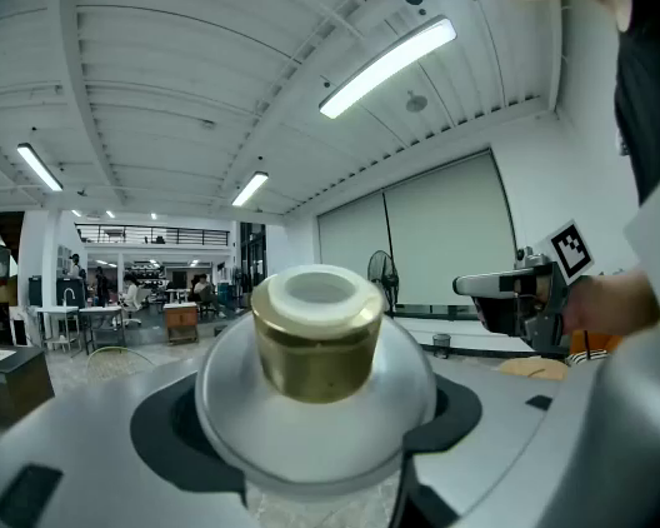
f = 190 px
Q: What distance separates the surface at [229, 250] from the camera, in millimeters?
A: Somewhere near 6926 mm.
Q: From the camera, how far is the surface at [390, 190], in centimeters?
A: 315.6 cm or so.
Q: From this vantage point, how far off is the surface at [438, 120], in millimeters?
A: 1914 mm, roughly.
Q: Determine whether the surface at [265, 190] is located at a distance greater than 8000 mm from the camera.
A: No.
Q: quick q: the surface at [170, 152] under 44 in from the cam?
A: No.
